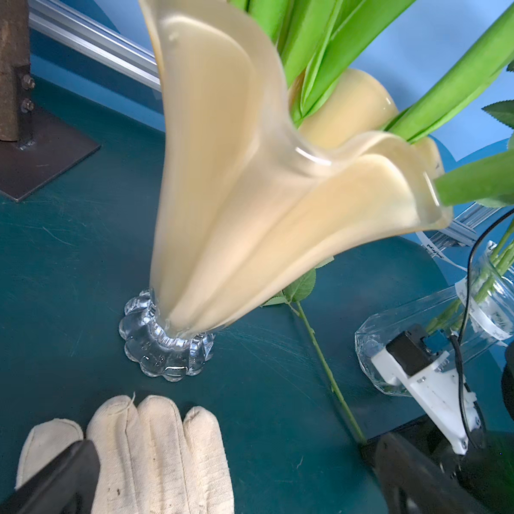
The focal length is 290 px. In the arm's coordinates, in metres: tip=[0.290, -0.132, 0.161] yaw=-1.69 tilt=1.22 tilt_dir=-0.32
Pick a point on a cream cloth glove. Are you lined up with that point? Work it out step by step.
Cream cloth glove: pixel (165, 473)
Going straight down, the gripper lands at: (139, 485)
Error right in the image ~ 0.016 m
Error up in the image ~ 0.007 m
Image right, in the arm's axes = (cos(yaw), sin(yaw)) = (cos(-1.69), sin(-1.69)) = (-0.119, -0.993)
Image up, in the arm's axes = (-sin(yaw), cos(yaw)) = (0.993, -0.119)
Move = error right * image right + error up * image up = 0.016 * (-0.119, -0.993) + 0.007 * (0.993, -0.119) = (0.005, -0.017) m
New position = tip + move = (0.290, -0.132) + (0.005, -0.017) = (0.295, -0.149) m
Distance to move = sqrt(0.005**2 + (-0.017)**2) = 0.018 m
Lined up (within 0.02 m)? 0.018 < 0.02, so yes
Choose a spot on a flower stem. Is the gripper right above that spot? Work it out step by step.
Flower stem: pixel (300, 311)
Going straight down, the gripper lands at: (139, 485)
Error right in the image ~ 0.165 m
Error up in the image ~ 0.179 m
Image right, in the arm's axes = (cos(yaw), sin(yaw)) = (cos(-1.69), sin(-1.69)) = (-0.119, -0.993)
Image up, in the arm's axes = (-sin(yaw), cos(yaw)) = (0.993, -0.119)
Move = error right * image right + error up * image up = 0.165 * (-0.119, -0.993) + 0.179 * (0.993, -0.119) = (0.158, -0.185) m
New position = tip + move = (0.290, -0.132) + (0.158, -0.185) = (0.448, -0.317) m
Distance to move = sqrt(0.158**2 + (-0.185)**2) = 0.243 m
Lined up (within 0.02 m)? 0.243 >= 0.02, so no
